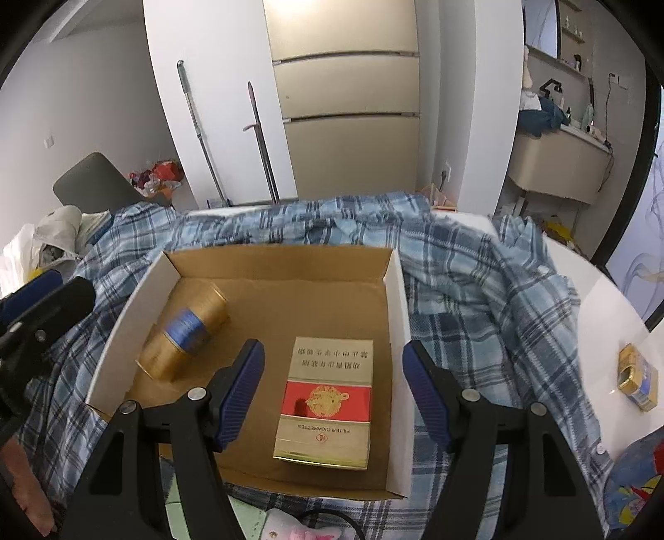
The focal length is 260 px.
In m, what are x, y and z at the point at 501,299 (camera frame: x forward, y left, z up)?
(0.179, -0.143, -0.019)

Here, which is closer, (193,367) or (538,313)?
(538,313)

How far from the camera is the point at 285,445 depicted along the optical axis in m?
0.128

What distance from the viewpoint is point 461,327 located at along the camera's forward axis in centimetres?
19.4

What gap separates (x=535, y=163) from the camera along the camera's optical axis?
854 mm

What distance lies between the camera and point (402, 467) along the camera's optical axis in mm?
101

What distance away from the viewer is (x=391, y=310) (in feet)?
0.647

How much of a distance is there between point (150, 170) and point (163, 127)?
0.675 meters

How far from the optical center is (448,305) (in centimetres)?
21.2

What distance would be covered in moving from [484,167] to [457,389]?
48.95 inches

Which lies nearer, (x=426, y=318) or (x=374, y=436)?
(x=374, y=436)

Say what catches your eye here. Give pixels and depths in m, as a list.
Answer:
- tall beige fridge (345, 96): 0.754 m
- open cardboard box (396, 299): 0.182 m
- blue plaid shirt (477, 291): 0.202 m
- red-and-gold pack (326, 399): 0.146 m
- gold-and-blue pack (185, 332): 0.178 m

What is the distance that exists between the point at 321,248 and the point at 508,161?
3.985 feet

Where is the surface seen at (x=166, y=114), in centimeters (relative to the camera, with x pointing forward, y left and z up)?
(116.5, 108.7, 107.4)

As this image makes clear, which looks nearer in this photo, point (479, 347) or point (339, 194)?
point (479, 347)

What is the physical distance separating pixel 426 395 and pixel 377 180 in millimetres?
1043

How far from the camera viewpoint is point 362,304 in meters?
0.221

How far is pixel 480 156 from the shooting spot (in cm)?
92.7
